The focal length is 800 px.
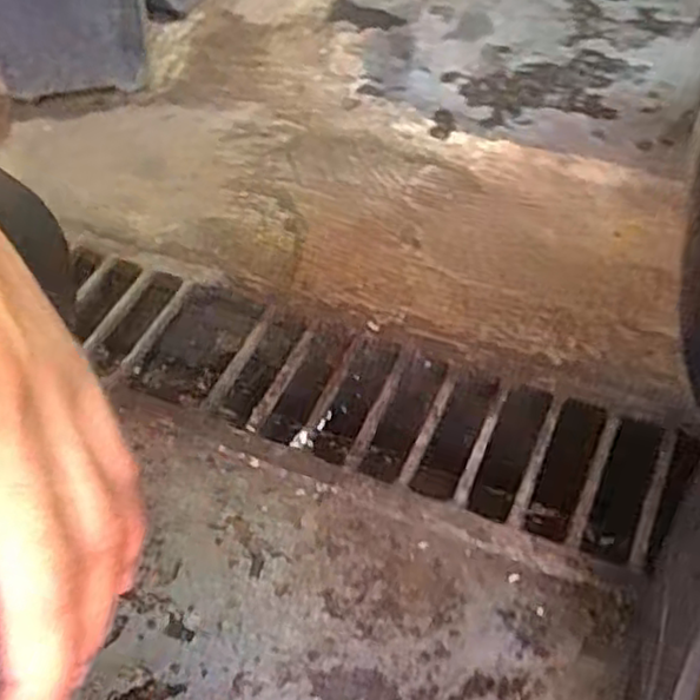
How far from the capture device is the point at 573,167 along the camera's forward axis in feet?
3.28

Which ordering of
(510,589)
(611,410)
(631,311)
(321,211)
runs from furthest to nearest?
(321,211)
(631,311)
(611,410)
(510,589)

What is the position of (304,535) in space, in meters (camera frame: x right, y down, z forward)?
(-0.040, 0.159, 0.667)

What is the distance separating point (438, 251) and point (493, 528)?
33.6 centimetres

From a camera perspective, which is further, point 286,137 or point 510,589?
point 286,137

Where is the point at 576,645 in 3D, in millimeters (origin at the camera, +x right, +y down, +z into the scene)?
(174, 230, 618)

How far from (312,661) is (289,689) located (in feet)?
0.09

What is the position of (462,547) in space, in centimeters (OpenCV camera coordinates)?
(9.2, 16.7, 66.6)

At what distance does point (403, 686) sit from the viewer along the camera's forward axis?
1.934ft

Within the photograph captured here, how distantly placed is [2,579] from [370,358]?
2.211ft

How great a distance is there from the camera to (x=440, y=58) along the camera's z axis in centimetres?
114.5

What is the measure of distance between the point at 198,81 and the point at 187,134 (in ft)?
0.36

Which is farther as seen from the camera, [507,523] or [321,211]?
[321,211]

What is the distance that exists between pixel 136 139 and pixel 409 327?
0.46 meters

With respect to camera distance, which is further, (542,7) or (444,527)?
(542,7)

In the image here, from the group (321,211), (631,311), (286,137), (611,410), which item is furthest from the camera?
(286,137)

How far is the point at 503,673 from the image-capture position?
600mm

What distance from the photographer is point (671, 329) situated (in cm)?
82.9

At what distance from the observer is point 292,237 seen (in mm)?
906

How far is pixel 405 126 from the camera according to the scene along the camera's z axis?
1.03 m

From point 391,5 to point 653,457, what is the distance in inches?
31.58

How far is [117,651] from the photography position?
0.59 metres

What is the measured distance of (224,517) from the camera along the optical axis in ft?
2.21
